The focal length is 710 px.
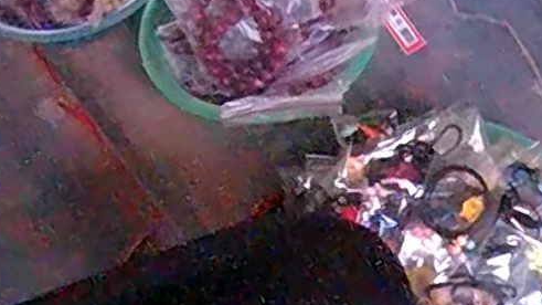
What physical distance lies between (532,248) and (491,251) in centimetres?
3.4

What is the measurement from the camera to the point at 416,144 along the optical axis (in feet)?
1.88

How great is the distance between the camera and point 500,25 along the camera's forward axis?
736 millimetres

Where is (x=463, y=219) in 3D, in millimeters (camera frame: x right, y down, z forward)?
(147, 51, 528)

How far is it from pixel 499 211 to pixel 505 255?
3.4 cm

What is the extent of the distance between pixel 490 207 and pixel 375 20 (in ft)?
0.74

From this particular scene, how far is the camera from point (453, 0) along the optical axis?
737mm

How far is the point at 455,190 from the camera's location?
0.54m

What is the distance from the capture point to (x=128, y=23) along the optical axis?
2.489ft

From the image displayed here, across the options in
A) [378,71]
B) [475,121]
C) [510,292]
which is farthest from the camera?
[378,71]

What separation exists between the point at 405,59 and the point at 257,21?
0.17m

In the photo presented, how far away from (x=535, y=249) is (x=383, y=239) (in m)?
0.12

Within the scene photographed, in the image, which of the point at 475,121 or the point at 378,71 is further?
the point at 378,71

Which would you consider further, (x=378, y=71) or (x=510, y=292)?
(x=378, y=71)

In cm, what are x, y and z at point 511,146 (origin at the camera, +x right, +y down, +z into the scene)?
(20.1, -0.5, 57.6)

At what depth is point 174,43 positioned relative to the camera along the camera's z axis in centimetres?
72.3

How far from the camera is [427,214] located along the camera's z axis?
0.54 metres

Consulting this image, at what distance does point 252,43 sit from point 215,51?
3.8 centimetres

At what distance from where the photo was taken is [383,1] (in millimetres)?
673

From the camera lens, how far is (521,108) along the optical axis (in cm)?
71.2

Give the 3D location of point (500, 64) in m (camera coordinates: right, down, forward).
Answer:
(0.243, -0.093, 0.730)

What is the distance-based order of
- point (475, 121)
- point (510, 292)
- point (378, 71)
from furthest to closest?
point (378, 71), point (475, 121), point (510, 292)
